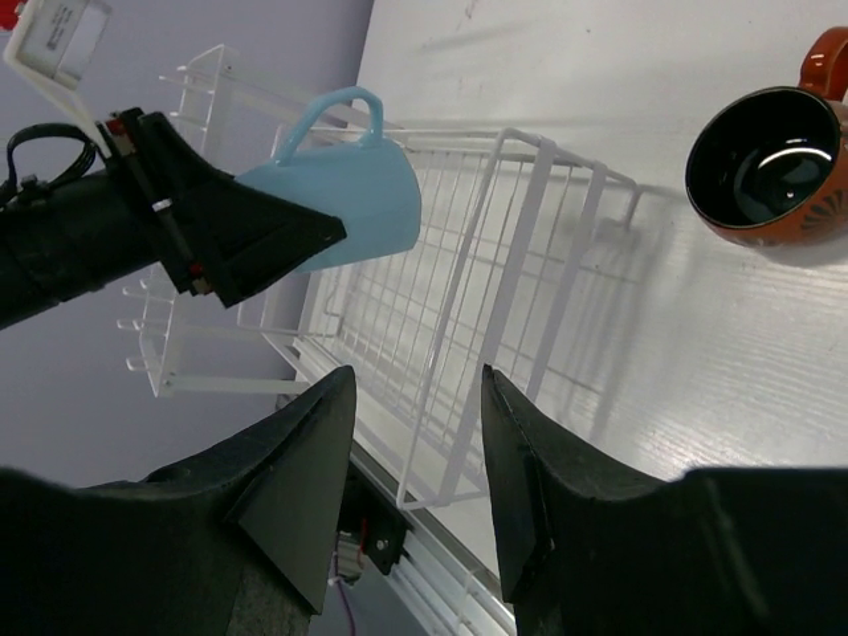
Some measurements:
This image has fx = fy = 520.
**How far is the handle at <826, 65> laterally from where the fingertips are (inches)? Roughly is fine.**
right by 8

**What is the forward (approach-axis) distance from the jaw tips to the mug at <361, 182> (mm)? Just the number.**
189

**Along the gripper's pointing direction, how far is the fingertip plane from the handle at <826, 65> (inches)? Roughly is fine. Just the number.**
7

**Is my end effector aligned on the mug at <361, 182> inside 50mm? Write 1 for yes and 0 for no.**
0

